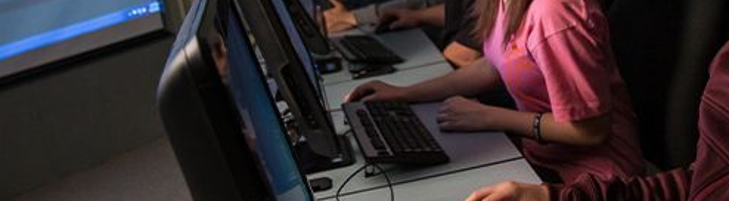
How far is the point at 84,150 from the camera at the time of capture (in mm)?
4204

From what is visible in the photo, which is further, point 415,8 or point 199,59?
point 415,8

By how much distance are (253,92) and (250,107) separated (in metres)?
0.08

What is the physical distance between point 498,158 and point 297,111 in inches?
17.5

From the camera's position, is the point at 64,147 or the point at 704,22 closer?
the point at 704,22

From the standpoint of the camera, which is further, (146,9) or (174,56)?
(146,9)

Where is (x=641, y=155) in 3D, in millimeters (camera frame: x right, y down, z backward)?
(555, 110, -2030)

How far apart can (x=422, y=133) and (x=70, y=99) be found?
247 cm

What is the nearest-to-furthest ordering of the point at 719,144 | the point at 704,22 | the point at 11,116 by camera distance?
1. the point at 719,144
2. the point at 704,22
3. the point at 11,116

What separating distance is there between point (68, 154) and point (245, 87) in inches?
131

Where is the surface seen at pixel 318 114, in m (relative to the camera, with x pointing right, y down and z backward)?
(-0.08, 0.02, -1.76)

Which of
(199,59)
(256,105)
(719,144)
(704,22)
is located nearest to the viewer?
(199,59)

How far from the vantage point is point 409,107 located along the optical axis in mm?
2277

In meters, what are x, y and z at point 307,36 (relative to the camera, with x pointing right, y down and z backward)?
(-0.17, -0.19, -2.86)

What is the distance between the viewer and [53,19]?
4076mm

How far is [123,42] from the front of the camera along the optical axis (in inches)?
171

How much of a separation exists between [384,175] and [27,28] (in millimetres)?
2565

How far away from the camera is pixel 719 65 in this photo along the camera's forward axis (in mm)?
1436

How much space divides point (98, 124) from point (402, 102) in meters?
2.27

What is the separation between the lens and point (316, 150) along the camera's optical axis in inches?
69.8

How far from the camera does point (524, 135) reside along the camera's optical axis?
1.99 m

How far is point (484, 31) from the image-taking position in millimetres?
2433

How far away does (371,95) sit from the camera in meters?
2.36
